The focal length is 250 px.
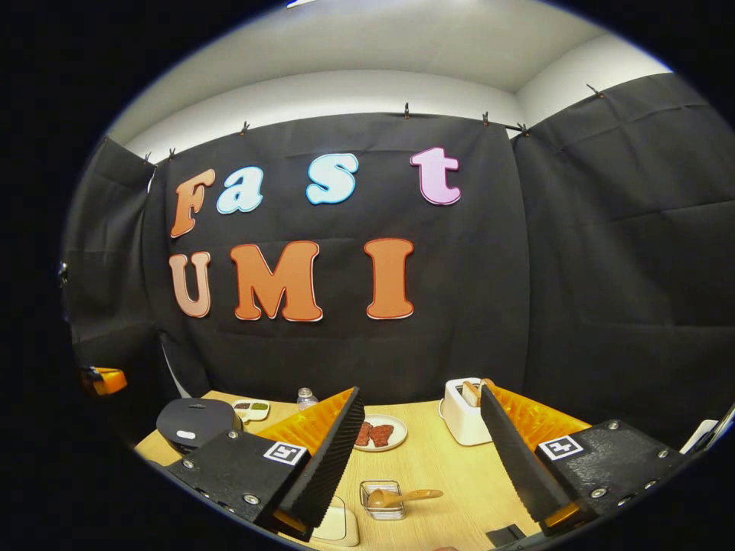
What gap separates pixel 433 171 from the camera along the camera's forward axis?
836mm

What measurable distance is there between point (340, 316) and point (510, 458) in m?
0.81

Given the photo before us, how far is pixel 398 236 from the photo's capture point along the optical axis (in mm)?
843

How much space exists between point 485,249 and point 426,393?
0.68 metres

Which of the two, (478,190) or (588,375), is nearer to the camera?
(588,375)

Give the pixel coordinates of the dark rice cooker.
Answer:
[197, 423]

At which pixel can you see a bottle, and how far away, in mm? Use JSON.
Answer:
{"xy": [305, 396], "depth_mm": 605}

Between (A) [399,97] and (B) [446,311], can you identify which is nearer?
(B) [446,311]

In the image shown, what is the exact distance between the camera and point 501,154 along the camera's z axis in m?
0.83

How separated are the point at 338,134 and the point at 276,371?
1105mm

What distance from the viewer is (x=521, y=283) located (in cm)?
81.2

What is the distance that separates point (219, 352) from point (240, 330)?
0.19 m

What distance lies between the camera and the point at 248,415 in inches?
26.86

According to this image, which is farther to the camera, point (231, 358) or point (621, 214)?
point (231, 358)

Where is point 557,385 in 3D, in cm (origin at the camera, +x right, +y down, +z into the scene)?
(66.3, 46.2, 60.2)

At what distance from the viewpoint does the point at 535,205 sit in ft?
2.57

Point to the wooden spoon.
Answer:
(405, 497)

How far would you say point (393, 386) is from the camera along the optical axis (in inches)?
33.11

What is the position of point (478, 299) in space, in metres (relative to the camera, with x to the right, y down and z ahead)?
(0.404, 0.101, 0.824)

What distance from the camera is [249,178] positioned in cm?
87.0
